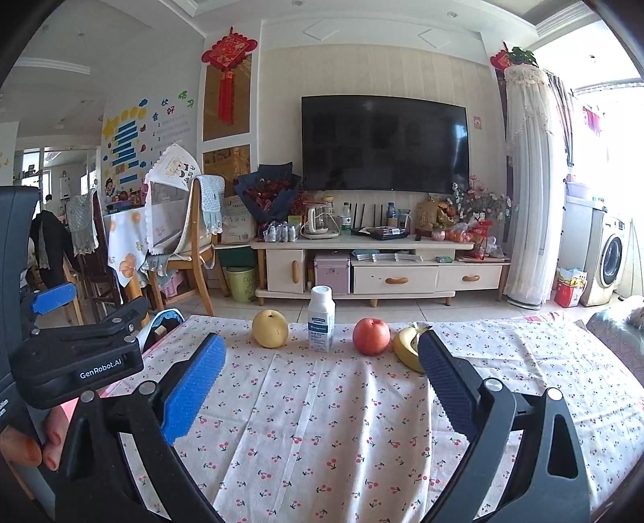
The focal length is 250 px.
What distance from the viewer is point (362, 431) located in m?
0.29

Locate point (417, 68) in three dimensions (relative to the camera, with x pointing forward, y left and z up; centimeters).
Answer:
(136.0, -72.2, 154.0)

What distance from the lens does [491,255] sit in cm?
146.3

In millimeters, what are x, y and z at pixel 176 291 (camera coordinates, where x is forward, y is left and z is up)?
(1803, 1229, -205)

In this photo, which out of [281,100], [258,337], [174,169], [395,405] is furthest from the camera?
[281,100]

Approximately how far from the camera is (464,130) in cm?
142.3

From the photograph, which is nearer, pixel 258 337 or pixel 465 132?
pixel 258 337

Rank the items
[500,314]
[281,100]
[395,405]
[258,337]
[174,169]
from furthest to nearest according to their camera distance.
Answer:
1. [281,100]
2. [500,314]
3. [174,169]
4. [258,337]
5. [395,405]

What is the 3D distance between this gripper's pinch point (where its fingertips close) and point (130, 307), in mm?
136

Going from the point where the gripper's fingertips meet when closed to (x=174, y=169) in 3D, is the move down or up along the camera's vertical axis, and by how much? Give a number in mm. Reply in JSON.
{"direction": "up", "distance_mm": 595}

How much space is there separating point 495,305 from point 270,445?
181.0cm

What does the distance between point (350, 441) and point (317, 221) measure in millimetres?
1382

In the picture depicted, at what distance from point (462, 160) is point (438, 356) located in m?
1.89

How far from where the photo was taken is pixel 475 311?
1451mm

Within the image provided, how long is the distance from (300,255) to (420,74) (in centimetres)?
167.9

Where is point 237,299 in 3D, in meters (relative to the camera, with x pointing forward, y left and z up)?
(1.737, 0.636, -0.245)

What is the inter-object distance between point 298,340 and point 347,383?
17.4 centimetres

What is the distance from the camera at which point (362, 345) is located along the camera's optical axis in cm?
47.7

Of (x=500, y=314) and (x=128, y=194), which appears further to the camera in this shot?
(x=128, y=194)

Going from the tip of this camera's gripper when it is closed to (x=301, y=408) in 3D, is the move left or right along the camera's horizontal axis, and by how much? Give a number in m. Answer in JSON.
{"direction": "left", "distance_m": 0.037}

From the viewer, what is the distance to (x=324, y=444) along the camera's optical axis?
0.930ft

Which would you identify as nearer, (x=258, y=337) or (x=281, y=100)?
(x=258, y=337)

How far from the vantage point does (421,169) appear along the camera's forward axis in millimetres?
1564

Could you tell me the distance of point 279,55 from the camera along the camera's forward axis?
4.611 feet

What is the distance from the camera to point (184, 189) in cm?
120.4

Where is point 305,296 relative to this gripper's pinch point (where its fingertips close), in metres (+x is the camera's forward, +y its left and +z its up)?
(1.473, 0.121, -0.159)

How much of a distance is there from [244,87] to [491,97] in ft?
6.60
